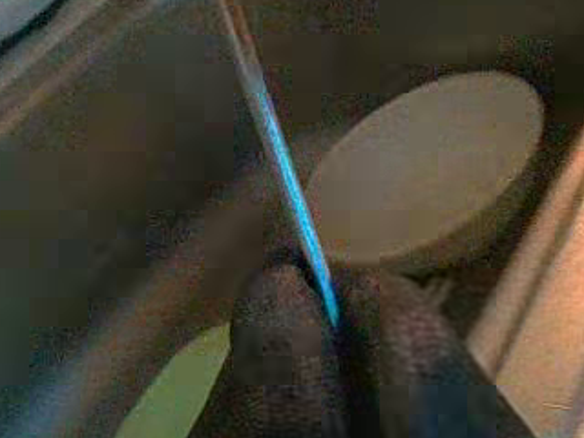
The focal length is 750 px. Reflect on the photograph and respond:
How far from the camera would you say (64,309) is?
484 mm

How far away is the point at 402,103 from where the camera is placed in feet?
1.696

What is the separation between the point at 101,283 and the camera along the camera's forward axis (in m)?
0.503

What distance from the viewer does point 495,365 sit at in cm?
16.1

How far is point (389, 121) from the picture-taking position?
0.511 m

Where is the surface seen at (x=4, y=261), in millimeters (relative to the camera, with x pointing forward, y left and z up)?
(455, 180, -27)

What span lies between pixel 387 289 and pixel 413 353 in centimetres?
1.3

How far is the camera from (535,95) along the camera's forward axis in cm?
45.4

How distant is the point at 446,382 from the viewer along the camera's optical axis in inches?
2.68

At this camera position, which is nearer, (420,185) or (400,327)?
(400,327)

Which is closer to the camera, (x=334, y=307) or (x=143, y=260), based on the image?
(x=334, y=307)

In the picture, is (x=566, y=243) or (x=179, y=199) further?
(x=179, y=199)

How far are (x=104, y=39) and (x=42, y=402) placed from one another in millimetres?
243

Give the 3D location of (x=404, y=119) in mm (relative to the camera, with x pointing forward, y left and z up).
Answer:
(504, -75, 67)

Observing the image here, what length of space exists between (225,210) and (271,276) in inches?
18.60

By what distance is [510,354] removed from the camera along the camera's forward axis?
162 millimetres
